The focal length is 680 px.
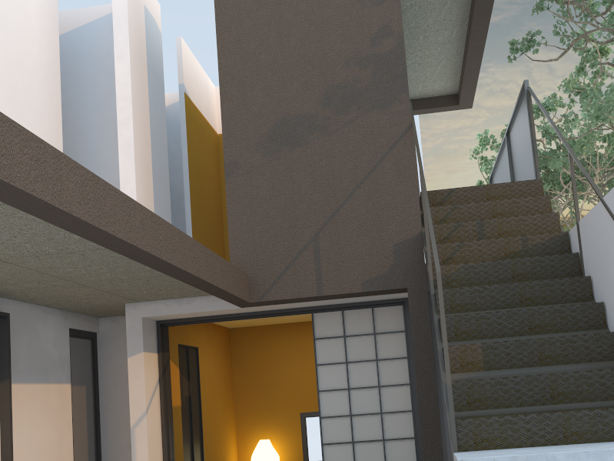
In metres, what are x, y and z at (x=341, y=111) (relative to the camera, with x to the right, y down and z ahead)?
(0.32, -1.08, 6.36)

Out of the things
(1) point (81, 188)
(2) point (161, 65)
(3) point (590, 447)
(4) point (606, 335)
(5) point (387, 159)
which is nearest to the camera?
(1) point (81, 188)

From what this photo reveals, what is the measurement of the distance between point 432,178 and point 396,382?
1284cm

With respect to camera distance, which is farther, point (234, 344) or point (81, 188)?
point (234, 344)

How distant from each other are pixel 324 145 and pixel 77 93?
3.40 metres

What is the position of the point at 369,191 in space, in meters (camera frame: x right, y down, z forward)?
(0.56, -0.35, 6.16)

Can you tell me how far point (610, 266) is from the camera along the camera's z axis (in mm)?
4325

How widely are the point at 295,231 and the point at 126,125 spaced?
2.15 metres

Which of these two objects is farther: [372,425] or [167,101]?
[167,101]

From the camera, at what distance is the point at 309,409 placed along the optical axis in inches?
362

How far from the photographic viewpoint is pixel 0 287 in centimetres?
534

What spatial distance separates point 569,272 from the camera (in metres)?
5.03

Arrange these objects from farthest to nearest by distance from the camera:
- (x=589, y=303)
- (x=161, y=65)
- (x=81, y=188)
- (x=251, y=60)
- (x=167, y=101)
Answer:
(x=167, y=101) > (x=161, y=65) > (x=251, y=60) > (x=589, y=303) > (x=81, y=188)

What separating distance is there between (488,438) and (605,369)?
852 millimetres

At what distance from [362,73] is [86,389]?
4.23m

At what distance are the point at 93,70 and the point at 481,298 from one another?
5457 millimetres

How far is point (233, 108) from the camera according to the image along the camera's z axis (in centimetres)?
653

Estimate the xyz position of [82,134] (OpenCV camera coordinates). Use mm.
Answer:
(-2532, -1067, 8002)

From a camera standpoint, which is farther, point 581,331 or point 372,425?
point 372,425

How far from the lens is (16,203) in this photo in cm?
283

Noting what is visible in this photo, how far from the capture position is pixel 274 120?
6.45 meters

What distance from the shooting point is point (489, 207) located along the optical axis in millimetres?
5968

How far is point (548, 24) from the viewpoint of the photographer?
18.5 meters
